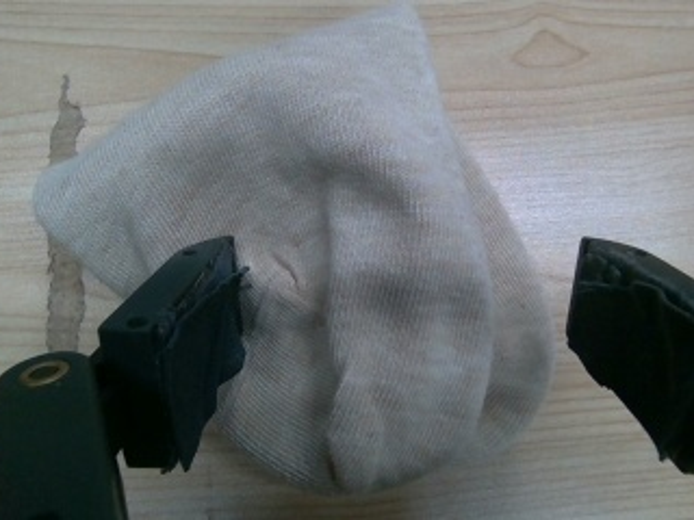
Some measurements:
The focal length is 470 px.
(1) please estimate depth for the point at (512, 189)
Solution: 12.3 centimeters.
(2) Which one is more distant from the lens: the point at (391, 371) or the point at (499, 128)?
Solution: The point at (499, 128).
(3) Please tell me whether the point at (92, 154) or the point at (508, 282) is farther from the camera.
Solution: The point at (508, 282).
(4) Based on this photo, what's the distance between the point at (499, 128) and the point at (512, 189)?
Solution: 1.7 centimeters.
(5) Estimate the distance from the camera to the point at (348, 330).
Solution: 8.4 centimeters.
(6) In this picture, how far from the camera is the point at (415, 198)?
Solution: 9.6 centimeters.
